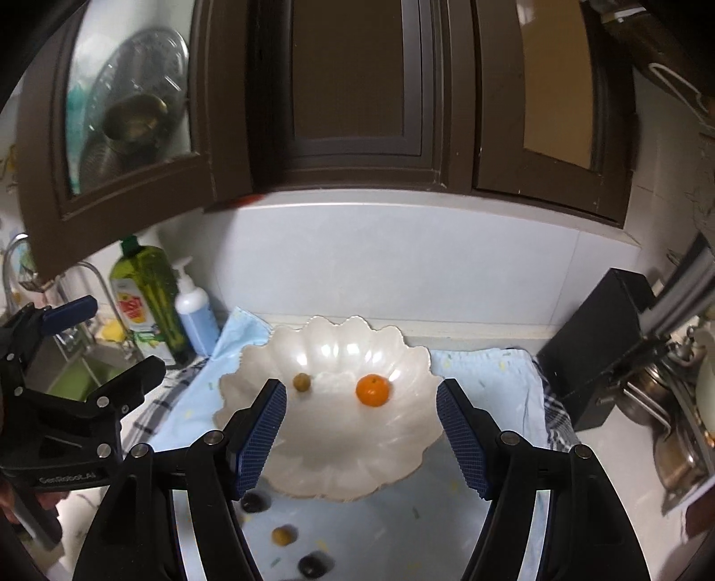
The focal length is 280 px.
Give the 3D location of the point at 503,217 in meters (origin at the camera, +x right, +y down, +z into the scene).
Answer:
(0.195, -0.124, 0.329)

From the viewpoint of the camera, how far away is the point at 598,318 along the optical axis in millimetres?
260

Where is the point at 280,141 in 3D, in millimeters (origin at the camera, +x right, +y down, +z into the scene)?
(-149, -306, 428)

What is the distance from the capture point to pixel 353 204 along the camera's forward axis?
1.128 ft

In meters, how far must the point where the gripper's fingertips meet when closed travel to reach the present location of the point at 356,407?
0.25

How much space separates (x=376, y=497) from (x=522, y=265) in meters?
0.38

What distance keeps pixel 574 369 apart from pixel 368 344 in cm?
32.3

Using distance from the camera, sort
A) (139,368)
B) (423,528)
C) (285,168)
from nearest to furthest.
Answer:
(139,368) → (423,528) → (285,168)

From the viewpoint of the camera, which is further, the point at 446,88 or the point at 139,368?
the point at 446,88

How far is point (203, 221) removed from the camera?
0.37 meters

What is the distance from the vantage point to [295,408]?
0.36m

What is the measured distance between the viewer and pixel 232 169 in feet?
1.03

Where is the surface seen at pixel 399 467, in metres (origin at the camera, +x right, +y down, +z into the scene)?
(0.039, 0.163, 0.245)

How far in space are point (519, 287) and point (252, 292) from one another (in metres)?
0.44

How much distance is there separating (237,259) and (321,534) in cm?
39.8

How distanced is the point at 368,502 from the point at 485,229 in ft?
1.23

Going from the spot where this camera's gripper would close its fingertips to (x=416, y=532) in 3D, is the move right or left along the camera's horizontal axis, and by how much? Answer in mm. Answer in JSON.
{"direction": "right", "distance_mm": 57}

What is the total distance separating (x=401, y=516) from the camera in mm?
236

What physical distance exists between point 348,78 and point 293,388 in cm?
52.6

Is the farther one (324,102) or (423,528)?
(324,102)

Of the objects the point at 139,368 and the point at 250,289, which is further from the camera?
the point at 250,289

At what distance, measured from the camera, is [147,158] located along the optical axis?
26.6cm

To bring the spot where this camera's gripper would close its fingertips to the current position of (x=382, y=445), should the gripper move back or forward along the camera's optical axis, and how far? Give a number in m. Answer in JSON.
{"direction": "forward", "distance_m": 0.179}

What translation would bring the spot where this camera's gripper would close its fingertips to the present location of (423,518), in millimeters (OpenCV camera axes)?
(67, 195, 103)

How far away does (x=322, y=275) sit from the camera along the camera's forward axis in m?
0.41

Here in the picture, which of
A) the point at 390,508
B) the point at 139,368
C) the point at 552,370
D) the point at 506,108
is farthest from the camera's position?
the point at 552,370

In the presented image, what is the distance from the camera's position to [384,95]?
0.37 metres
